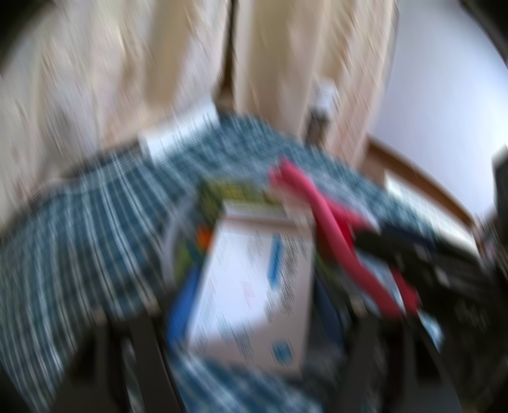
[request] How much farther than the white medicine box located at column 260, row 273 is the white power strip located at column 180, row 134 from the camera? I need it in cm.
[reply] That's about 21.5 cm.
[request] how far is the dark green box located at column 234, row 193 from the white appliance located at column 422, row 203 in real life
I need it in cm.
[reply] I'd say 69.3 cm.
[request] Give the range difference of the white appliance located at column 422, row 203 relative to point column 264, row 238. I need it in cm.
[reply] by 38.2 cm
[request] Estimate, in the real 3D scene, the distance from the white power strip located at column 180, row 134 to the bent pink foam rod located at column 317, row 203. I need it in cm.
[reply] My estimate is 27.9 cm.
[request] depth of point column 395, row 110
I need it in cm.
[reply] Maybe 161.1 cm.
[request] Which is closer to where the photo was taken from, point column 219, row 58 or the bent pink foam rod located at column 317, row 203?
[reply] It's the bent pink foam rod located at column 317, row 203.
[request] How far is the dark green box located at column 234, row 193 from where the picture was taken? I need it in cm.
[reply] I'd say 18.4 cm.
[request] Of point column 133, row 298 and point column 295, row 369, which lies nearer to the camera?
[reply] Point column 295, row 369 sits closer.
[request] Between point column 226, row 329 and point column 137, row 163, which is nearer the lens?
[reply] Point column 226, row 329 is closer.
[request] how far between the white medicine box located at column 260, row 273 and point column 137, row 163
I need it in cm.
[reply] approx 31.0 cm
